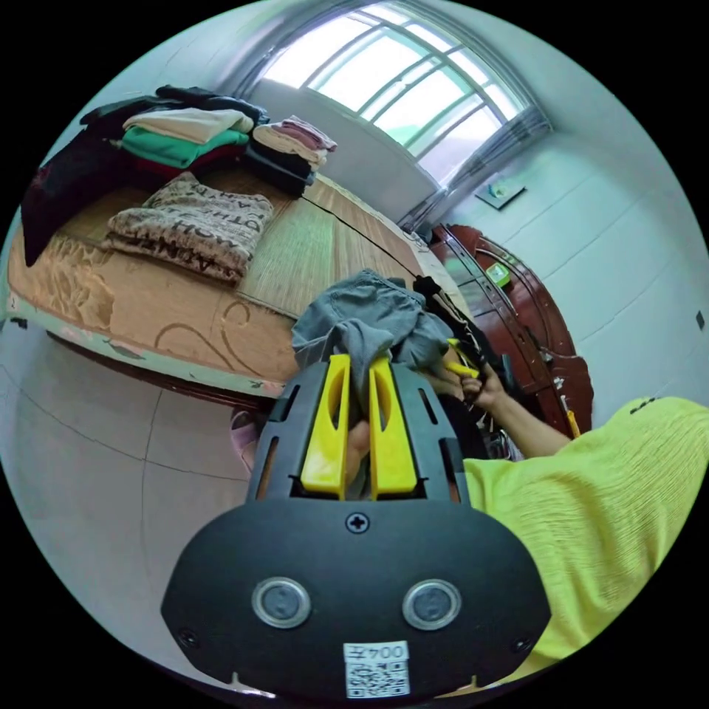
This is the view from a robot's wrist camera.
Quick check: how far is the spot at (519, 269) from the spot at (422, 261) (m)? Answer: The distance is about 0.92 m.
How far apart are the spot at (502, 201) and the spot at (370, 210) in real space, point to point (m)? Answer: Just about 1.64 m.
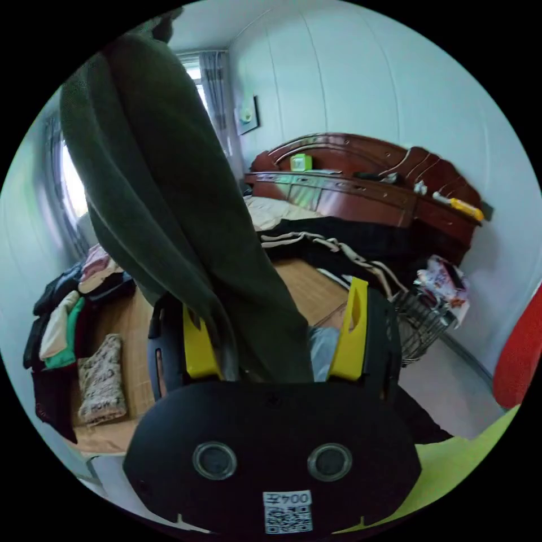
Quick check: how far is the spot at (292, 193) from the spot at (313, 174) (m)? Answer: The distance is about 0.31 m.
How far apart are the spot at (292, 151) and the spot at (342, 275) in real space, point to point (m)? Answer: Just about 1.49 m.
